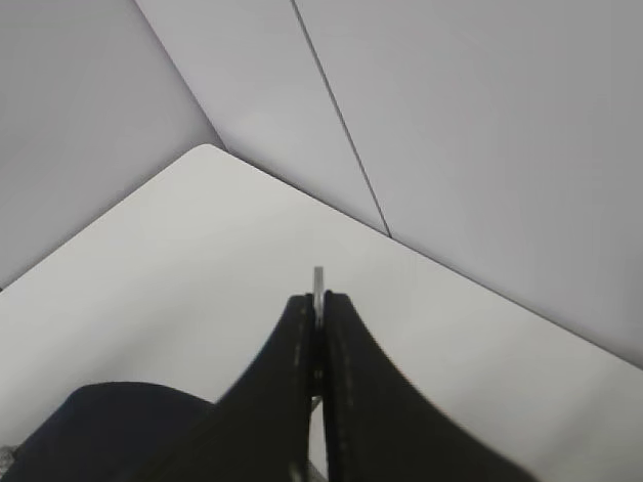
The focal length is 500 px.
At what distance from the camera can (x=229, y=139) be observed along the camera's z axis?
678mm

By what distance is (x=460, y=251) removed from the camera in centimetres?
36.1

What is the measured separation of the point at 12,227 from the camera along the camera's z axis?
0.630m

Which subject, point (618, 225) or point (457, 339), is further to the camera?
point (457, 339)

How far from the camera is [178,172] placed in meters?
0.688

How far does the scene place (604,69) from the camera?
0.582 feet

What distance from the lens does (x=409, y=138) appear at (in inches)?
12.19

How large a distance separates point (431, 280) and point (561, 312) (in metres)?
0.098

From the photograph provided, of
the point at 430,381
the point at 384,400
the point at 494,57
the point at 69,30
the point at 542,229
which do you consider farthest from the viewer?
the point at 69,30

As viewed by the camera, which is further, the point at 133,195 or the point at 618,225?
the point at 133,195

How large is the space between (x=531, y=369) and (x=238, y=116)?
40.7cm

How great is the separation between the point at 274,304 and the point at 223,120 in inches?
11.80

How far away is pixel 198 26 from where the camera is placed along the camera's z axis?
0.472 metres

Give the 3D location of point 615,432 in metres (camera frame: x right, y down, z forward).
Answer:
(0.156, 0.101, 0.272)

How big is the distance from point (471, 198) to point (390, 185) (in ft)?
0.280

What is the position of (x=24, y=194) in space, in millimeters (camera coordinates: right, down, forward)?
(-365, -57, 622)

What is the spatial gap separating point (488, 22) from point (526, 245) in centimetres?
13.7

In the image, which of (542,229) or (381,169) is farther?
(381,169)

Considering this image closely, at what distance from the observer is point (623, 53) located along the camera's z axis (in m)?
0.168

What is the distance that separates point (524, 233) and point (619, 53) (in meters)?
0.131

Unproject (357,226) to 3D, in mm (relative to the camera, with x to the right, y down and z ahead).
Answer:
(34, -13, 463)

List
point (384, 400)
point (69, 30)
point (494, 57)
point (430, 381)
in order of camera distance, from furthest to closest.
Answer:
1. point (69, 30)
2. point (430, 381)
3. point (494, 57)
4. point (384, 400)

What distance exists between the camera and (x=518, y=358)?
0.320m
